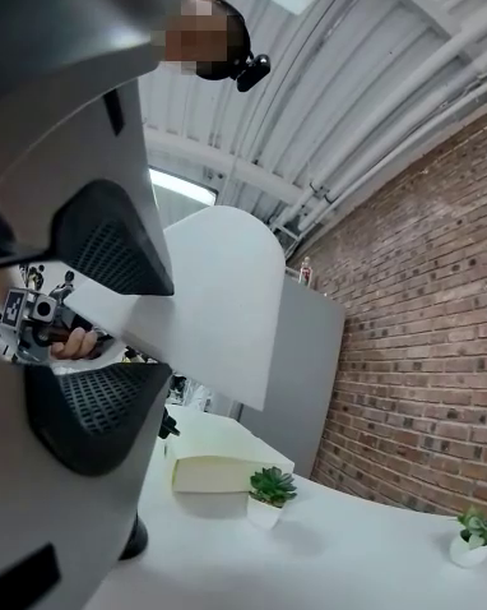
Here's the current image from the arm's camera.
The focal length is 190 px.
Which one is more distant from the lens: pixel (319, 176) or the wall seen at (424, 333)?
pixel (319, 176)
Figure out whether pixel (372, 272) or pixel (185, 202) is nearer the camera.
pixel (372, 272)
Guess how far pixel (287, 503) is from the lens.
approximately 9.3 inches
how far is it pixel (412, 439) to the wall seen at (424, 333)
approximately 17.7 inches
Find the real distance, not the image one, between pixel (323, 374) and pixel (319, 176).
approximately 60.8 inches
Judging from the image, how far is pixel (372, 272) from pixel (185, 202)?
approximately 108.9 inches
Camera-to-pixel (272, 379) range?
approximately 33.9 inches
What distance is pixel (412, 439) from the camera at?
approximately 18.4 inches
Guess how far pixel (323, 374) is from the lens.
approximately 37.3 inches
